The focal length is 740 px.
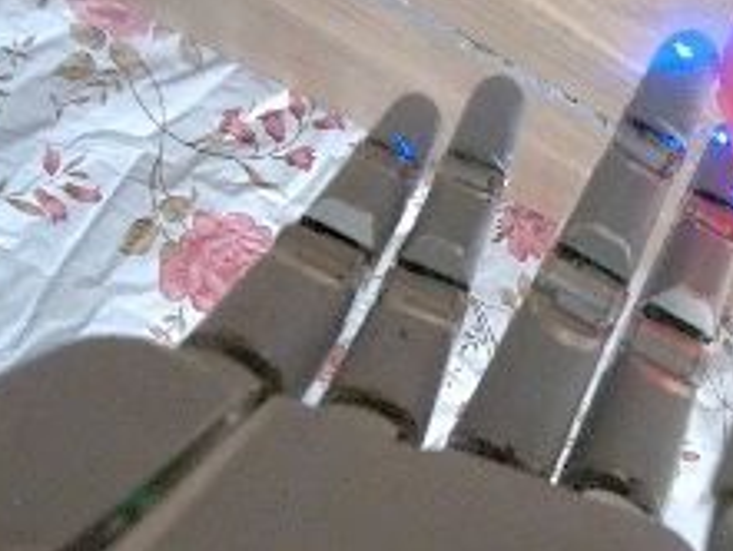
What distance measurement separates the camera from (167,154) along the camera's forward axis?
61.2 cm

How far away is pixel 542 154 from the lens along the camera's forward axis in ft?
1.664

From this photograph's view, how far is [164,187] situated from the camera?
24.07 inches

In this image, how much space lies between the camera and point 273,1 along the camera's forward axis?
45.2 cm

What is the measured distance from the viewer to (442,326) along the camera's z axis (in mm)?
115

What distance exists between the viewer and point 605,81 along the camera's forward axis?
0.357 m

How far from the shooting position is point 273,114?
2.060 feet

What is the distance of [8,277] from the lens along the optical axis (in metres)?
0.592

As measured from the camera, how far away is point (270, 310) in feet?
0.352
